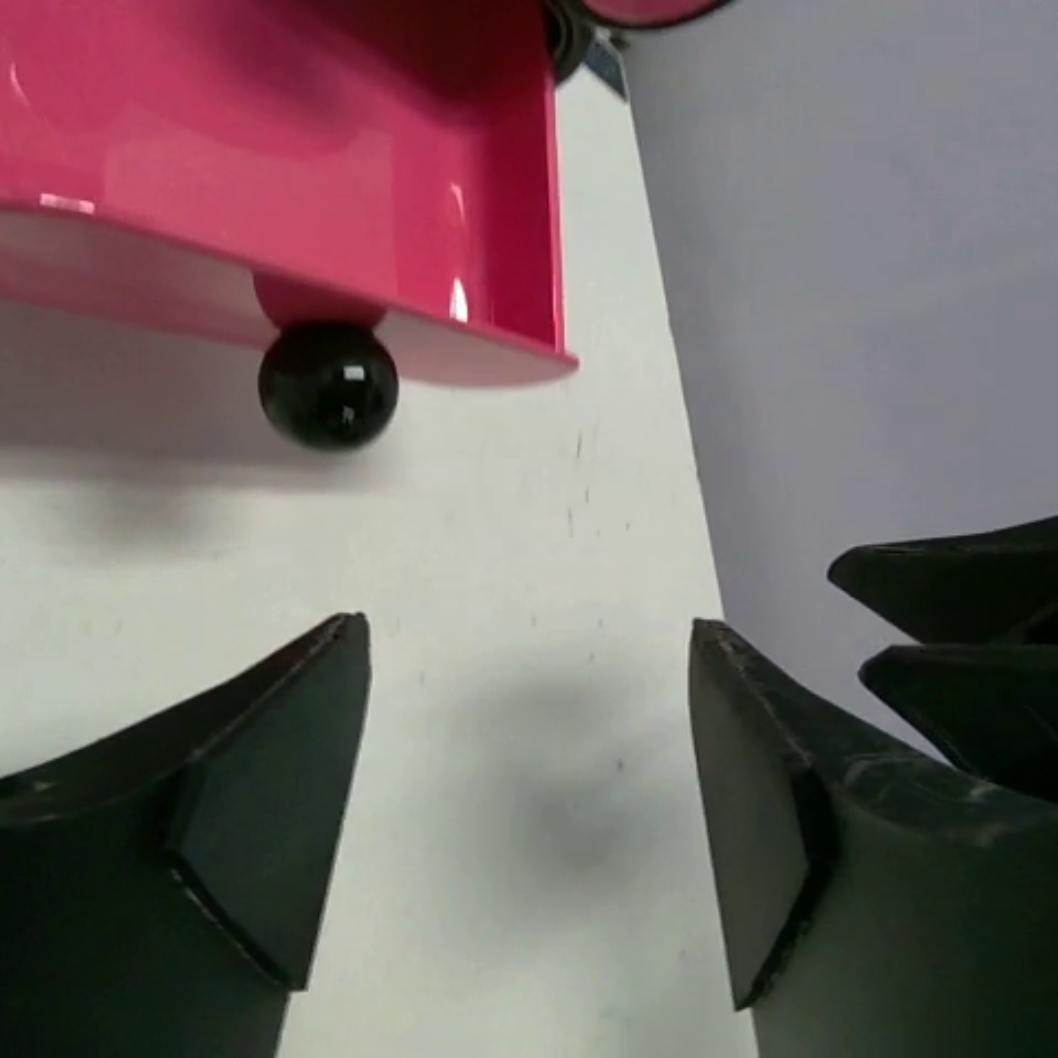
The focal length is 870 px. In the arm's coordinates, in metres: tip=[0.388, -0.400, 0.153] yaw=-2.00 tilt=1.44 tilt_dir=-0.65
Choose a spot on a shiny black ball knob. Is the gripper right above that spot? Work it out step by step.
Shiny black ball knob: pixel (325, 375)
Going straight down, the gripper lands at: (72, 716)
Gap right in the picture: about -0.014 m, after correcting for the viewing angle (in raw pixels, the point is right of the landing spot)
Gap up in the picture: about 0.060 m
Picture right, in the arm's axes = (cos(yaw), sin(yaw)) = (cos(-2.00), sin(-2.00)) = (-0.416, -0.909)
Picture up, in the arm's axes = (-sin(yaw), cos(yaw)) = (0.909, -0.416)
Move = gap right * picture right + gap up * picture up = -0.014 * (-0.416, -0.909) + 0.060 * (0.909, -0.416) = (0.060, -0.012) m
Target = tip + move = (0.388, -0.400) + (0.060, -0.012) = (0.448, -0.412) m
Distance to move = sqrt(0.060^2 + (-0.012)^2) = 0.061 m
Lined up (within 0.02 m)? 0.061 >= 0.02, so no
